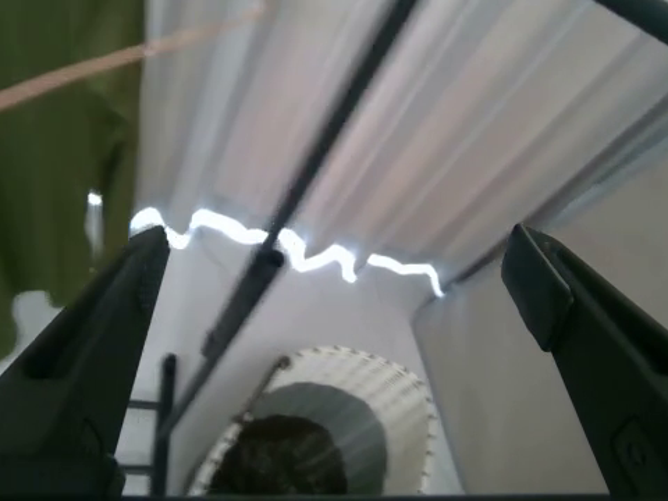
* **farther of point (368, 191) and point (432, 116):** point (368, 191)
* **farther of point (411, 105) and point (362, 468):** point (411, 105)
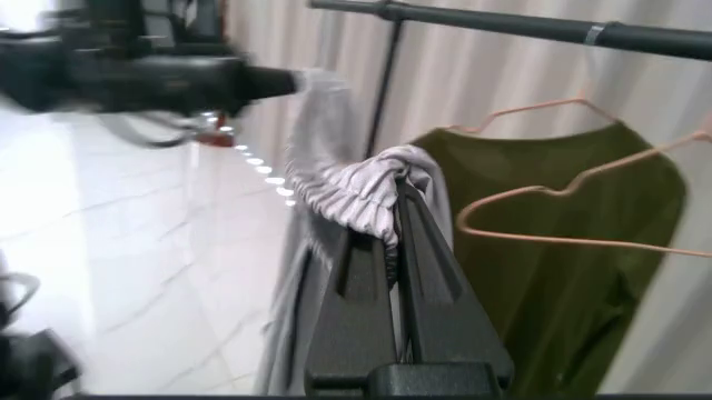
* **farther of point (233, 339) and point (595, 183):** point (233, 339)
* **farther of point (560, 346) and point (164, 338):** point (164, 338)
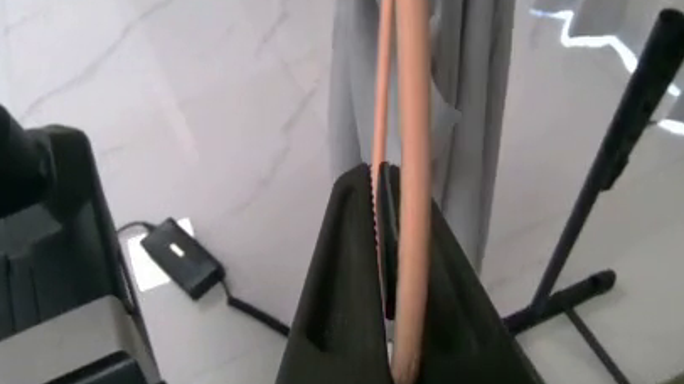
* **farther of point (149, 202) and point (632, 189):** point (149, 202)
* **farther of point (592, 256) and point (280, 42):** point (280, 42)
